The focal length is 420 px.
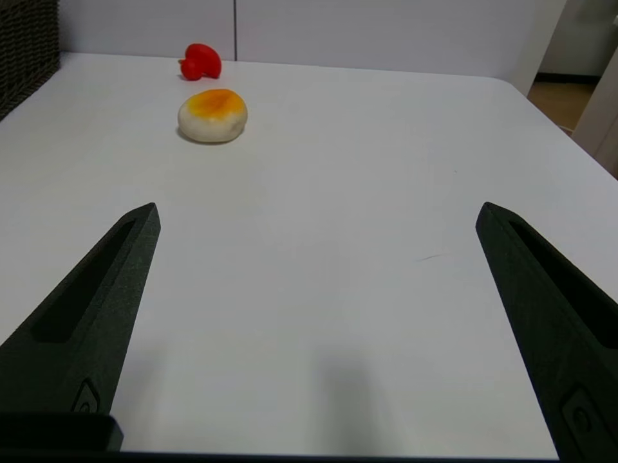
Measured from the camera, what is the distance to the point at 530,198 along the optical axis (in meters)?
0.369

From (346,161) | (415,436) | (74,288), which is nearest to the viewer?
(74,288)

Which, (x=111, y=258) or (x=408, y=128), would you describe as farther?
(x=408, y=128)

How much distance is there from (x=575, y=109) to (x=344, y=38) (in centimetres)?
203.9

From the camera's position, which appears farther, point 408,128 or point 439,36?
point 439,36

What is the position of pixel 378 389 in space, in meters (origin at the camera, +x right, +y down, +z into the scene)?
(0.034, 0.078, 0.207)

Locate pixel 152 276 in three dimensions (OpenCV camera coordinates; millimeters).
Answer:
(-97, 27, 251)

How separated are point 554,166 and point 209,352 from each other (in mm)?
376

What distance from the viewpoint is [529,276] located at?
0.103 m

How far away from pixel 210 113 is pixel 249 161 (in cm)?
6.0

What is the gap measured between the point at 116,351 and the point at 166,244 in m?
0.193

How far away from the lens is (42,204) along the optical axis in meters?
0.298

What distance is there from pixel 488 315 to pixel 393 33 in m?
0.471

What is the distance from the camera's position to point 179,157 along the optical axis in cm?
37.0

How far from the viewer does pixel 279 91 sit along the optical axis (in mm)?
521

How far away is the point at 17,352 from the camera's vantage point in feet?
0.231

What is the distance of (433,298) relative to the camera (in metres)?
0.262

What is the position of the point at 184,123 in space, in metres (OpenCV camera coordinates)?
(-0.117, -0.101, 0.386)

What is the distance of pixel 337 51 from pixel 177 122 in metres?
0.311

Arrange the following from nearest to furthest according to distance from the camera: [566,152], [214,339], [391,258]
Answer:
1. [214,339]
2. [391,258]
3. [566,152]

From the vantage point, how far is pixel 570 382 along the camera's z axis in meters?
0.086

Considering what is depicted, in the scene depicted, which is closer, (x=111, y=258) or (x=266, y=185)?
(x=111, y=258)

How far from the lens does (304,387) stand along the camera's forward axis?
7.99 inches
